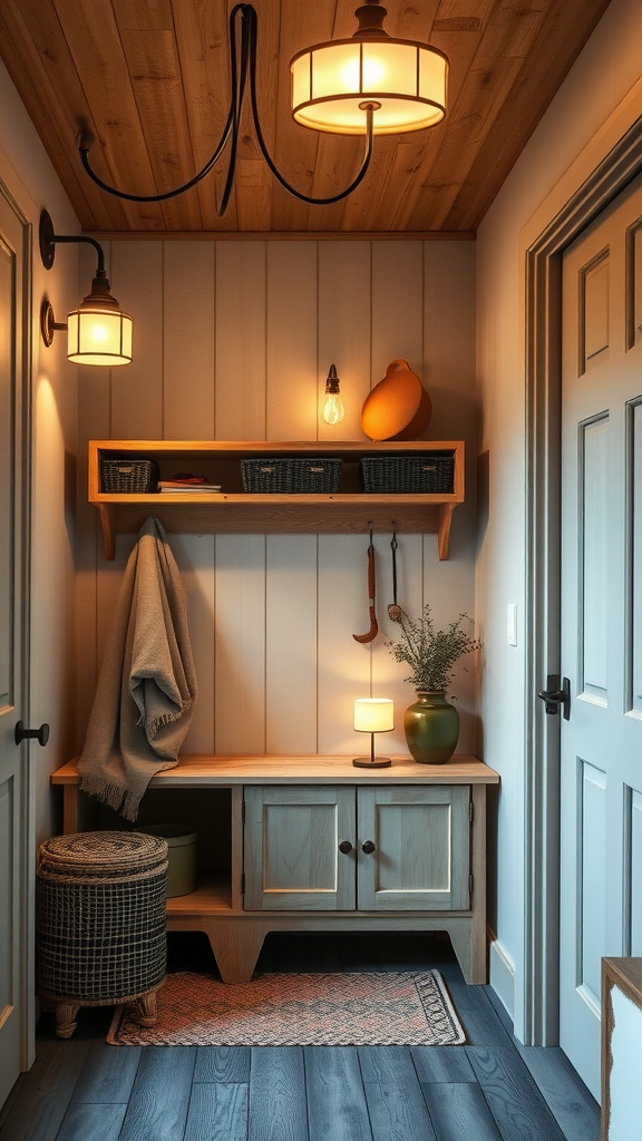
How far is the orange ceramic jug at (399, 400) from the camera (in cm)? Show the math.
Endpoints: (398, 359), (398, 439)
Real size ≈ 27.2 cm
Size in pixels = 439 - 359 = 80 px
Focal length ≈ 1070 px
Distance = focal length × real size / size in pixels = 1070 × 27.2 / 80 = 363.8 cm
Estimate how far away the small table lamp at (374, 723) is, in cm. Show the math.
Endpoints: (374, 698), (372, 768)
Real size ≈ 23.1 cm
Size in pixels = √((374 - 372)² + (768 - 698)²) = 70 px
Distance = focal length × real size / size in pixels = 1070 × 23.1 / 70 = 353.1 cm
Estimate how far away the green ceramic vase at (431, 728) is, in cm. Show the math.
Endpoints: (431, 692), (431, 764)
Real size ≈ 24.1 cm
Size in pixels = 764 - 692 = 72 px
Distance = focal length × real size / size in pixels = 1070 × 24.1 / 72 = 358.2 cm
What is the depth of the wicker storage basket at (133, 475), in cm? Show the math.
Endpoints: (99, 475), (159, 475)
Real size ≈ 19.8 cm
Size in pixels = 159 - 99 = 60 px
Distance = focal length × real size / size in pixels = 1070 × 19.8 / 60 = 353.1 cm
